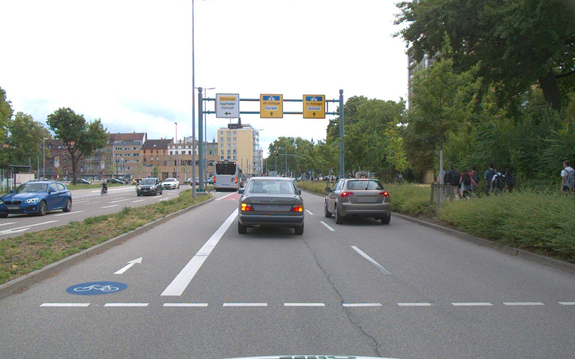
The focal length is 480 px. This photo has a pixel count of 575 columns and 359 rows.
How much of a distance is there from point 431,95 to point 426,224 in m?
4.40

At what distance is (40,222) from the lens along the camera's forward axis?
54.8ft

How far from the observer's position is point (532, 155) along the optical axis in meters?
21.9

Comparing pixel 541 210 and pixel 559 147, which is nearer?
pixel 541 210

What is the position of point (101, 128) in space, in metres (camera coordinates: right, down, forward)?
(-28.75, -6.95, 72.86)

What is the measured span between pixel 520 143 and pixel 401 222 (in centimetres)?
1078

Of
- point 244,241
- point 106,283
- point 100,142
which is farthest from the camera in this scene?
point 100,142

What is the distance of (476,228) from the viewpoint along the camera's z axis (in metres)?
11.9

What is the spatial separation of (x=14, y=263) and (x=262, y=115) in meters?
29.4

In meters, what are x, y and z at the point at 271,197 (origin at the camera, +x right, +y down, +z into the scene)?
(-0.48, 0.46, 11.17)

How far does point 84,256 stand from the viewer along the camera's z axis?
8.25m

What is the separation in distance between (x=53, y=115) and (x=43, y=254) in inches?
2669

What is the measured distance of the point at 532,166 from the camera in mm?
21990

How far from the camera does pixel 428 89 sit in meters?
16.7

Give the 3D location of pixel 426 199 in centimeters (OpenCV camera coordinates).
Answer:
(481, 78, 1739)

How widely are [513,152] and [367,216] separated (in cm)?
1142

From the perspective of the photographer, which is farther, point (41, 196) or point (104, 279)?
point (41, 196)

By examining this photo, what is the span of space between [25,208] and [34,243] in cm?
1205

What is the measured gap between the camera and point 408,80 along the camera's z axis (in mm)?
15921

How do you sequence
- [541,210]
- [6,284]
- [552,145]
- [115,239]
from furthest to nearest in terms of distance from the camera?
[552,145] → [115,239] → [541,210] → [6,284]

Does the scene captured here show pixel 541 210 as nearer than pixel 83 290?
No

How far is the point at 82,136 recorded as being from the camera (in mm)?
70966

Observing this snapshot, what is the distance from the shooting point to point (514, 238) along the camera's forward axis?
1006cm
